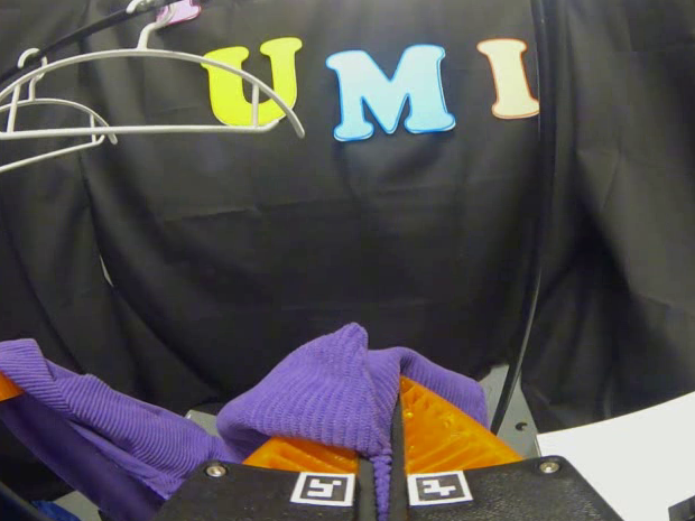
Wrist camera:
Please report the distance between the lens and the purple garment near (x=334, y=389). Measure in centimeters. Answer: I'd say 12.2 centimeters.
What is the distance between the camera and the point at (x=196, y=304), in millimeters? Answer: It's 1146 millimeters away.
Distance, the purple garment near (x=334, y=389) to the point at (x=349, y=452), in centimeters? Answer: Around 3.0 centimeters, point to point.
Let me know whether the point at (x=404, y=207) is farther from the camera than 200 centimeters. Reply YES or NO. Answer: NO
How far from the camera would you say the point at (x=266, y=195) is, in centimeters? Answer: 101.5 centimeters or so.
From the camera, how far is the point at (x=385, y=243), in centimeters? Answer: The point at (x=385, y=243) sits about 108.5 centimeters away.
